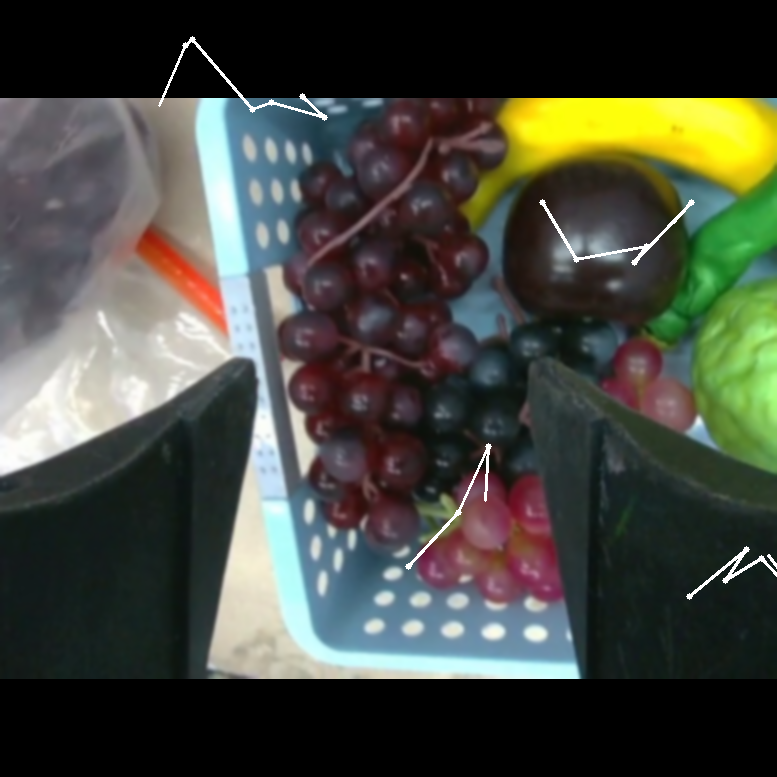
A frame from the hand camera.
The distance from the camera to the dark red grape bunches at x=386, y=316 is 0.216 m.
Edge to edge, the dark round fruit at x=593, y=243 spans 0.059 m.
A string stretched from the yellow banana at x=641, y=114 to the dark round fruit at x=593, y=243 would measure 0.050 m.
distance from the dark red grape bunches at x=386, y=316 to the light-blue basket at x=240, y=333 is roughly 0.049 m
